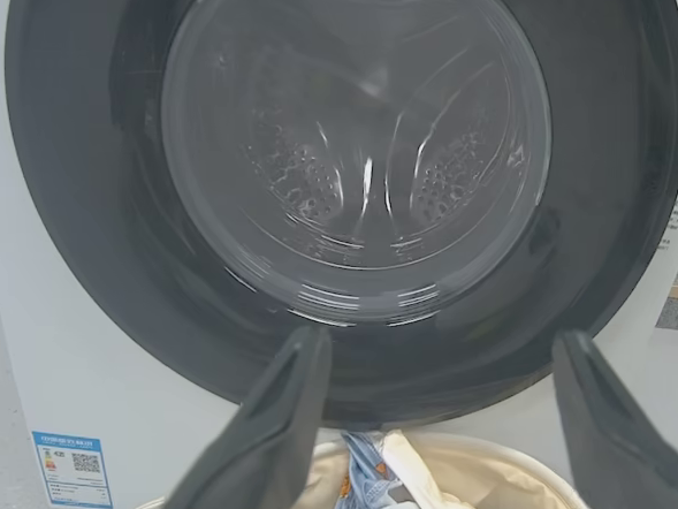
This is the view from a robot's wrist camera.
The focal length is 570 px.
If you stretched a string from point (631,342) straight to point (165,426), how long would it be?
1: 880mm
2: 468mm
2: 468mm
How far is point (48,279) from me, looking through this camera?
1: 339mm
2: 218mm
3: 525mm
4: 813mm
3: 525mm
which is deeper point (659,370) or point (631,342)
1: point (631,342)
2: point (659,370)
2: point (659,370)
